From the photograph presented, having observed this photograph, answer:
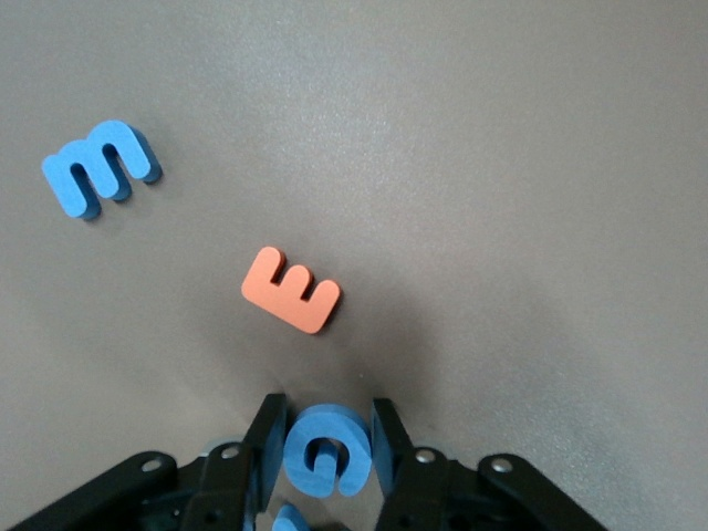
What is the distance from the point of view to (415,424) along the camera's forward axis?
155 mm

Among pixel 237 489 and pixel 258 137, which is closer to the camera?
pixel 237 489

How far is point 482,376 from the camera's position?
6.02 inches

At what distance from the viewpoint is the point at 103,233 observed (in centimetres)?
16.0

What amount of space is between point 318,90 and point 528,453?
0.150 m

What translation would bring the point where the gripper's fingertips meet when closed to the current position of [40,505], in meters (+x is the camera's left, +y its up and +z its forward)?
(0.114, -0.030, 0.003)

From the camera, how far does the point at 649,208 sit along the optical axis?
146 mm

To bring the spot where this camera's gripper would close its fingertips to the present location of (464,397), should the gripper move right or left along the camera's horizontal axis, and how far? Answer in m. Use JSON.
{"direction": "right", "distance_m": 0.049}

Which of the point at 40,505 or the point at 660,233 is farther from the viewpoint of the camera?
the point at 40,505

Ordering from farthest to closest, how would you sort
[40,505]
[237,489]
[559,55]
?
[40,505] > [559,55] > [237,489]

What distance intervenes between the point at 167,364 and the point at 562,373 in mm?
144

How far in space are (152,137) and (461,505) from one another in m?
0.156

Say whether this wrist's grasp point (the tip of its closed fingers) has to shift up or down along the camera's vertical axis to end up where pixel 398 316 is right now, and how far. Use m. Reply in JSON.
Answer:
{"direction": "up", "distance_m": 0.046}

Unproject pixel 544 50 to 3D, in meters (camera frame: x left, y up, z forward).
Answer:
(-0.064, 0.076, 0.146)

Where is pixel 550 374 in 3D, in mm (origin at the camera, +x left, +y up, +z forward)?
(-68, -37, 151)

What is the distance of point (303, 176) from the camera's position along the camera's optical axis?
0.505 ft

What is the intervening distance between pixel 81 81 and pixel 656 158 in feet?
0.681

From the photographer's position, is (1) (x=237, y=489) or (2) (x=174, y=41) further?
(2) (x=174, y=41)

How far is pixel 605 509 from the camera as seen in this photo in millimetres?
152

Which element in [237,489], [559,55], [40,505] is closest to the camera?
[237,489]

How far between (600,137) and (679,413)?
3.94 inches

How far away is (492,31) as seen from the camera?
0.147 metres

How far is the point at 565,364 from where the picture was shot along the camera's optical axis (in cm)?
15.1

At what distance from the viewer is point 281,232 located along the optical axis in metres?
0.155

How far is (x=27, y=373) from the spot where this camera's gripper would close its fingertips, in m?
0.120

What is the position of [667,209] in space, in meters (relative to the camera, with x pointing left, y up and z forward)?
(-0.107, 0.021, 0.146)

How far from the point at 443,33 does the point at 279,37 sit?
58mm
